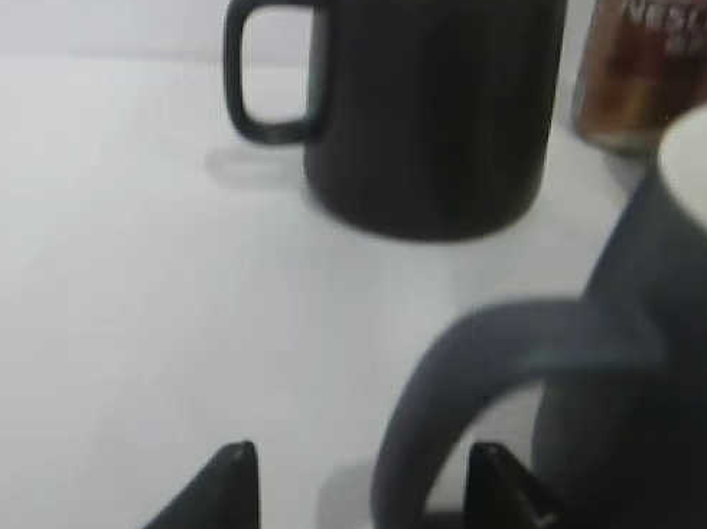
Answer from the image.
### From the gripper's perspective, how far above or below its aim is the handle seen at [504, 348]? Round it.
Up 3 cm.

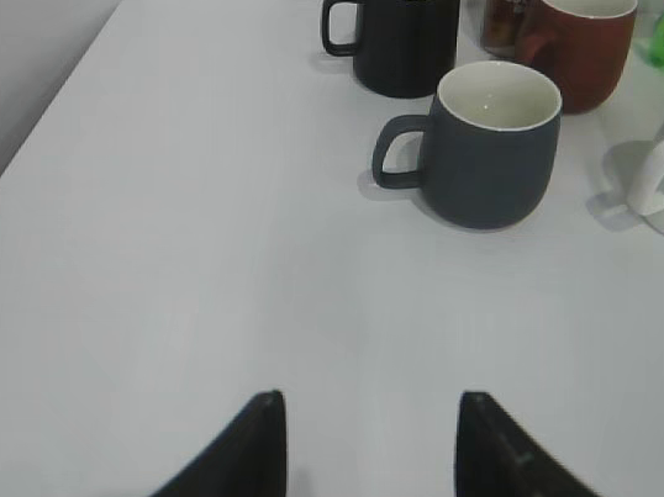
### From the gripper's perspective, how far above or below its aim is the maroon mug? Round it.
Up 7 cm.

